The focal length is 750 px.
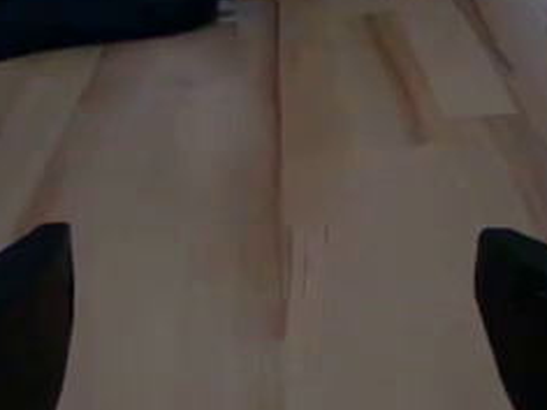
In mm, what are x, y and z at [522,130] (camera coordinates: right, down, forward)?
(133, -41, 416)

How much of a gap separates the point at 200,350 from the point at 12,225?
143mm

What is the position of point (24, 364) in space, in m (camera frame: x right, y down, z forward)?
(-0.028, 0.018, 0.086)

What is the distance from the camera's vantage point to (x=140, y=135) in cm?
45.3

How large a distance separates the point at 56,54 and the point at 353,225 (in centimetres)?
32.5

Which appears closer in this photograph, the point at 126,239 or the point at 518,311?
the point at 518,311

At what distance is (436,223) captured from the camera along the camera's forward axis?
14.00 inches

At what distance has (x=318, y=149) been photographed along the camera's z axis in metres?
0.420

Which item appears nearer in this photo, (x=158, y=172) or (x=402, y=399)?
(x=402, y=399)

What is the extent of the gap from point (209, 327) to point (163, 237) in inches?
2.68

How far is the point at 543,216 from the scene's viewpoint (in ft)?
1.160

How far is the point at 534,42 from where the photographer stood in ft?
1.658

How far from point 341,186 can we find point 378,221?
0.113 feet

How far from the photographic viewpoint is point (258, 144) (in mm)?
431

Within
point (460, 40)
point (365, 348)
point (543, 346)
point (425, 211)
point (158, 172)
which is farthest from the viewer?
point (460, 40)

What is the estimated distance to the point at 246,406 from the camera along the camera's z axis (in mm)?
279

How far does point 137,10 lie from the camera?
60.0 cm

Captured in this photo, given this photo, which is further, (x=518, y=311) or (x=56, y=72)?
(x=56, y=72)

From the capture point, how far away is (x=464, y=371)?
11.20 inches

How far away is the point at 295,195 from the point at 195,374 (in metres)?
0.122

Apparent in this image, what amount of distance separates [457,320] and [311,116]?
182 mm

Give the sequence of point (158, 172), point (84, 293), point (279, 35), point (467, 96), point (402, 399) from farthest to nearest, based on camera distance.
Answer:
point (279, 35)
point (467, 96)
point (158, 172)
point (84, 293)
point (402, 399)

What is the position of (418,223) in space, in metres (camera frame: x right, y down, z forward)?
(0.066, 0.008, 0.357)
